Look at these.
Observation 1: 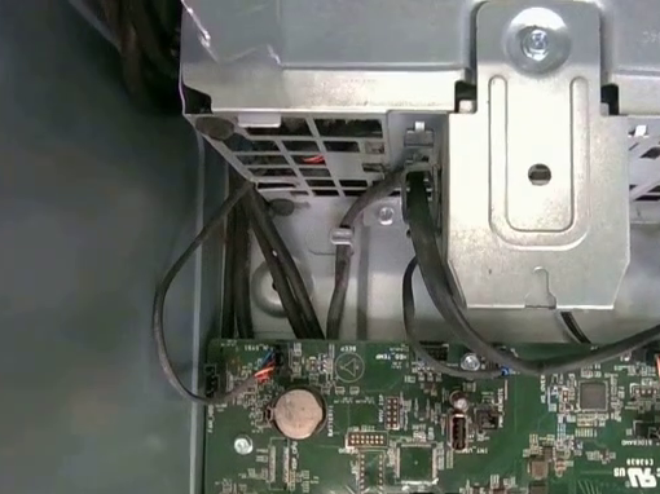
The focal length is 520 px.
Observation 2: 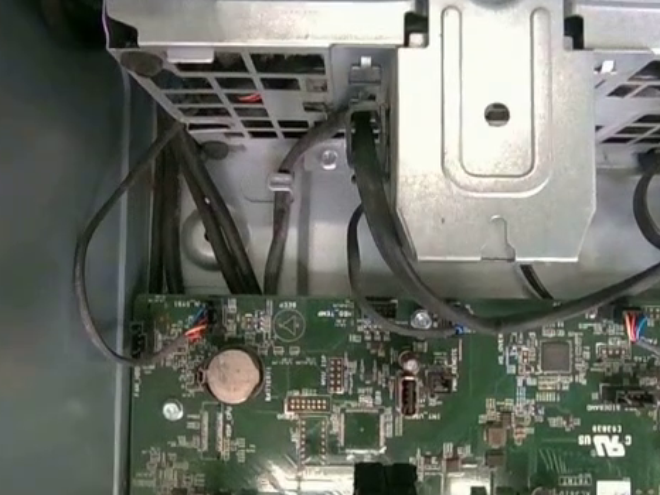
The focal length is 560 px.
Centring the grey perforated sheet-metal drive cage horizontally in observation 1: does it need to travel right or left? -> Left
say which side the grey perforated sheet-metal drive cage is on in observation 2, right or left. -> Right
